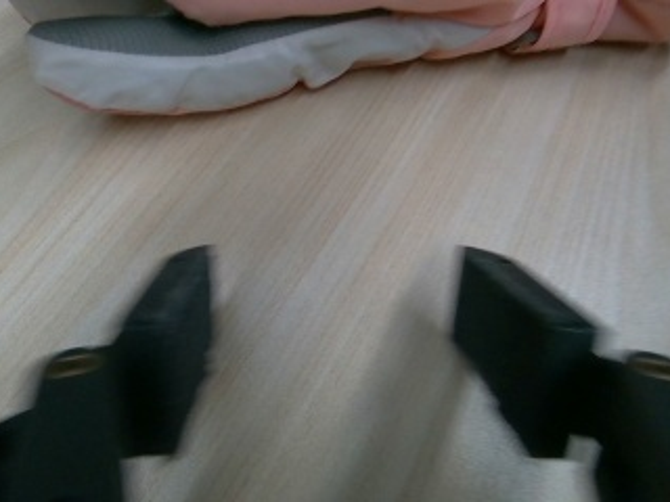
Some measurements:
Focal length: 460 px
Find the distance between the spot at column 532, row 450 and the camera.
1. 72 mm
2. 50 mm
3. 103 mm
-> 1
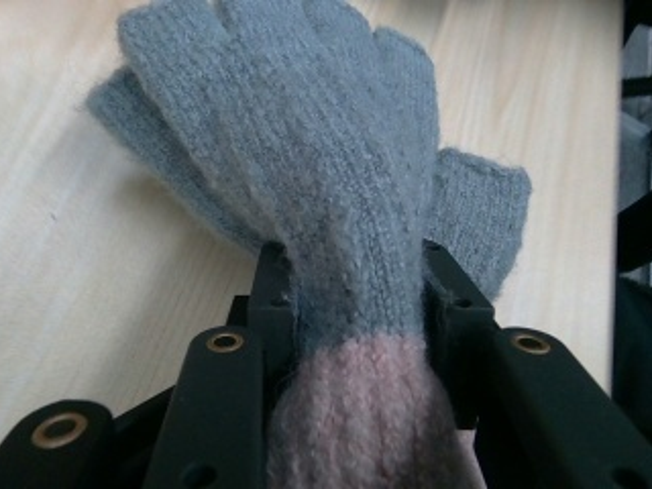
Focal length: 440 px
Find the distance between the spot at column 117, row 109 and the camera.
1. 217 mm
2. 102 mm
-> 2
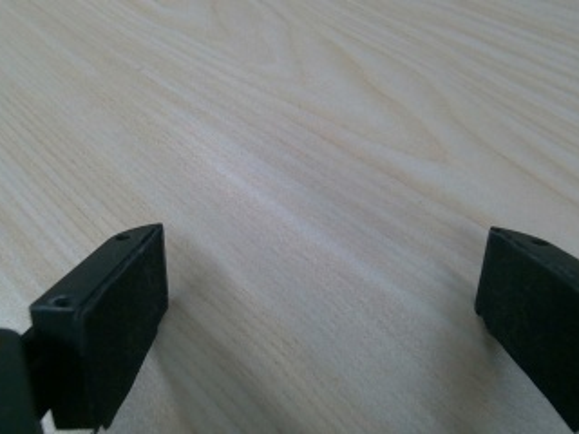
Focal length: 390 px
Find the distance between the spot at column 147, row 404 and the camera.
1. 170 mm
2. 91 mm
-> 2
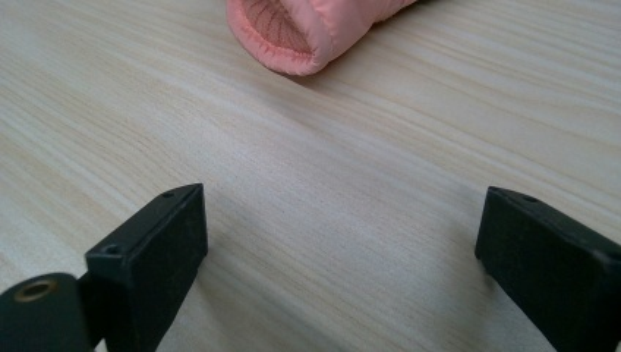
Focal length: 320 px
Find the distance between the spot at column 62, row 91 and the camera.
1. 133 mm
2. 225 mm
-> 1
